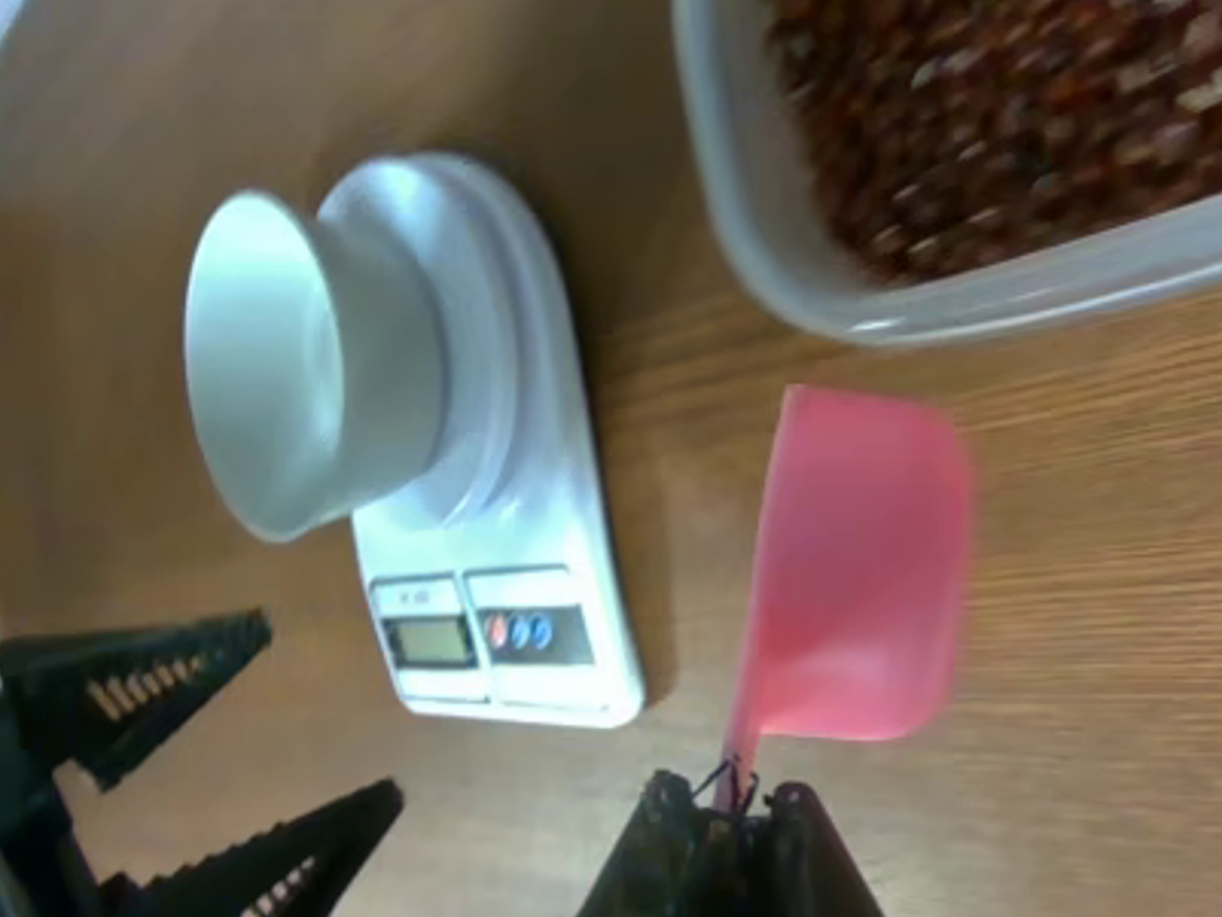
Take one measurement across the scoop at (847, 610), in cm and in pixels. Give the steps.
Physical span ~ 2.4 cm
Edges: (751, 595), (958, 628)
Apparent span = sqrt((958 - 751)**2 + (628 - 595)**2) = 210 px
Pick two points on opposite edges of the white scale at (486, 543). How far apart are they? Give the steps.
Physical span ~ 21.7 cm
Edges: (411, 158), (519, 721)
Apparent span = sqrt((519 - 411)**2 + (721 - 158)**2) = 573 px
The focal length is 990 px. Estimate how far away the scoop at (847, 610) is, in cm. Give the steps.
Depth = focal length * physical span / apparent span = 990 * 2.4 / 210 = 11.3 cm
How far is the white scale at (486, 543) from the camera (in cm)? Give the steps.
Depth = focal length * physical span / apparent span = 990 * 21.7 / 573 = 37.5 cm
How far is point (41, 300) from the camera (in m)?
0.759
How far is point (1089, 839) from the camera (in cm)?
26.0
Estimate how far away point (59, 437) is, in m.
0.768
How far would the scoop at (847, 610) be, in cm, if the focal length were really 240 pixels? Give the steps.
Depth = focal length * physical span / apparent span = 240 * 2.4 / 210 = 2.7 cm
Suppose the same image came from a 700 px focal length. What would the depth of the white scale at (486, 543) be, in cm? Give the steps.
Depth = focal length * physical span / apparent span = 700 * 21.7 / 573 = 26.5 cm
